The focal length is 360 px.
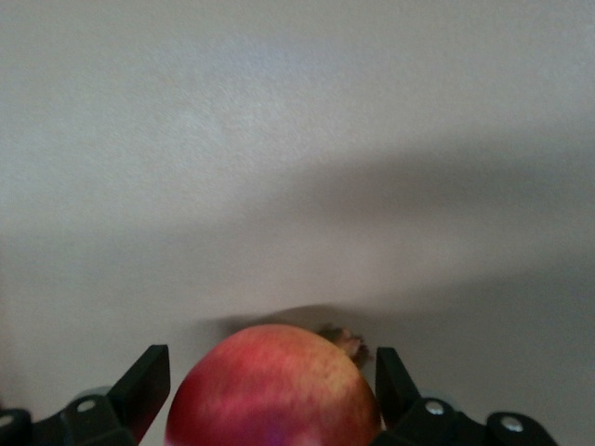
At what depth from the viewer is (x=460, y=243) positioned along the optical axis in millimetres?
148

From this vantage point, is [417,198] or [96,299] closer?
[417,198]

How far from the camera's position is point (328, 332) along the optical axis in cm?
16.5

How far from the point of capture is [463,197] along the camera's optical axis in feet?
0.474

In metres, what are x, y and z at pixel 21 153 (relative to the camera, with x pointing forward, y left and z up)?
(0.173, 0.135, 0.034)

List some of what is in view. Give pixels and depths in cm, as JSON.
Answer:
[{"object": "pomegranate", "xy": [274, 390], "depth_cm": 12.3}]

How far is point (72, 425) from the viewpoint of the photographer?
0.098m

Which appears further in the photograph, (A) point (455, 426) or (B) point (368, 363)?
(B) point (368, 363)

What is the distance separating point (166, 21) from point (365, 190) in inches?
4.32

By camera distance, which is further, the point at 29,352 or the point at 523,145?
the point at 29,352

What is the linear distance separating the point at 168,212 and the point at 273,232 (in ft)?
0.166

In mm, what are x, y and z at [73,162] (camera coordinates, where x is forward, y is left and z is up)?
(170, 108, 30)

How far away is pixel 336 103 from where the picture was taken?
0.478ft

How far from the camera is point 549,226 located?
0.141 meters

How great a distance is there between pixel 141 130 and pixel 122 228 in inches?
1.88

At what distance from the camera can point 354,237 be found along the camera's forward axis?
0.509ft

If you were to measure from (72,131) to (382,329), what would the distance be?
0.556ft

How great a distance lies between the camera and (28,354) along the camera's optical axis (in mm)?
197
